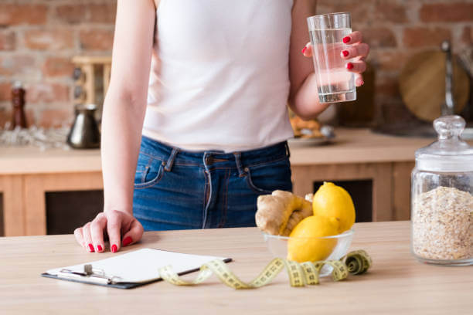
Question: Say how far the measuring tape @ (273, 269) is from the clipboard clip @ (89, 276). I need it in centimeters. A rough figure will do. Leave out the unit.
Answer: 28

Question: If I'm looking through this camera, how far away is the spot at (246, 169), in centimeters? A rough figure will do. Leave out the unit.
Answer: 212

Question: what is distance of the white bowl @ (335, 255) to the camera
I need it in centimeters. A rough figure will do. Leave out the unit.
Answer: 154

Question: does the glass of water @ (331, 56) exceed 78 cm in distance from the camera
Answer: yes

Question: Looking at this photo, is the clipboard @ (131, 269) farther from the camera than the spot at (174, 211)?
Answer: no

